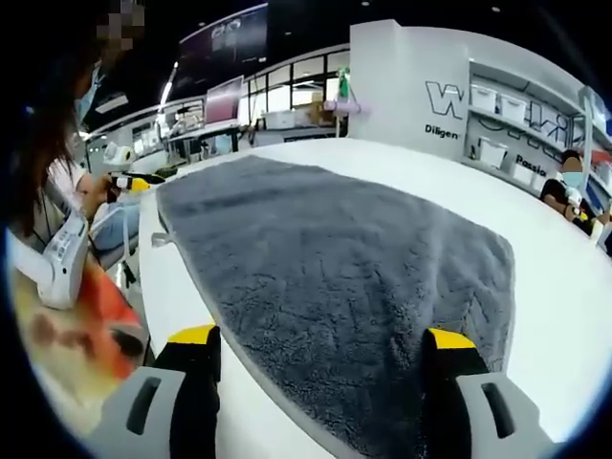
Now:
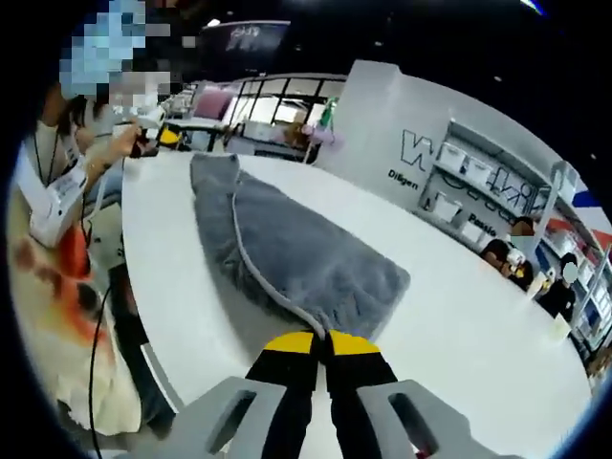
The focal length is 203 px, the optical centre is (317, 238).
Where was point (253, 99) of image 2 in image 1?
[264, 94]
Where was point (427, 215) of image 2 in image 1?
[477, 164]
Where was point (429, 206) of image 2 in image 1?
[475, 154]
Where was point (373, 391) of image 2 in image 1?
on the gripper
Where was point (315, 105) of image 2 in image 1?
[328, 81]
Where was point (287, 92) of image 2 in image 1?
[295, 77]
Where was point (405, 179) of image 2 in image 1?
[443, 131]
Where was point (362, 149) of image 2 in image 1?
[391, 111]
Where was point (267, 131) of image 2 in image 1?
[289, 118]
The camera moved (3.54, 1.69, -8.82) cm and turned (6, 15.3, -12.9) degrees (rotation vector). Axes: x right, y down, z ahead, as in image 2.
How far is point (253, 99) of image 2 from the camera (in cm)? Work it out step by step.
In image 1: (264, 94)
Lens distortion: too large to triangulate
Depth ≈ 440.9 cm
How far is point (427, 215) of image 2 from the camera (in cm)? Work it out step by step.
In image 1: (477, 164)
Lens distortion: too large to triangulate
Depth ≈ 196.6 cm
